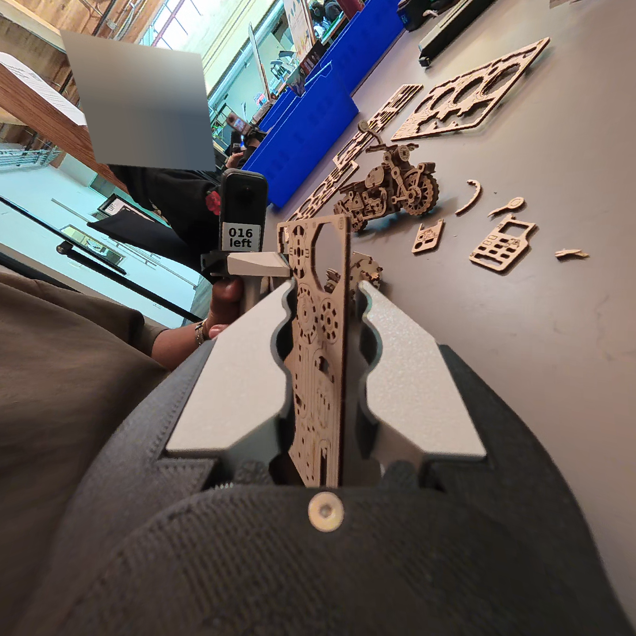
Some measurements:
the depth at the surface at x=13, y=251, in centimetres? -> 300.5
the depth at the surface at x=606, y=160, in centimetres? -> 15.4
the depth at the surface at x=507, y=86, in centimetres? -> 24.7
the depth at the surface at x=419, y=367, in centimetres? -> 8.4
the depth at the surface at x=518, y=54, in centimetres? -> 26.3
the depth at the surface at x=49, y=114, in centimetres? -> 148.3
